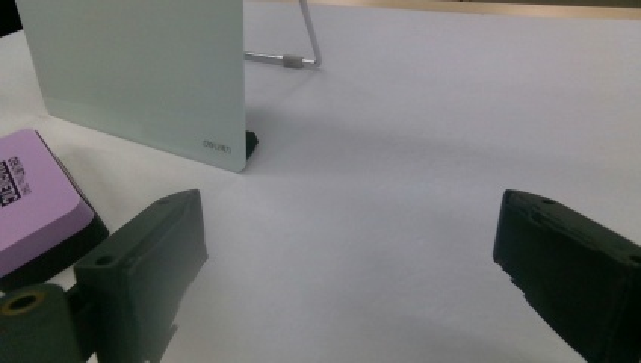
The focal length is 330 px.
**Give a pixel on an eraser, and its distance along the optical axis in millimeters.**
(35, 204), 158 mm

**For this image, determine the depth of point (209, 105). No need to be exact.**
The distance between the lens and point (209, 105) is 191 mm.

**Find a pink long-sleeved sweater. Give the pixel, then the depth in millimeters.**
This image doesn't seem to have a pink long-sleeved sweater in it.

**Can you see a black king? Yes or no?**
no

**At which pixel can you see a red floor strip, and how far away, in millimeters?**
I can't spot any red floor strip.

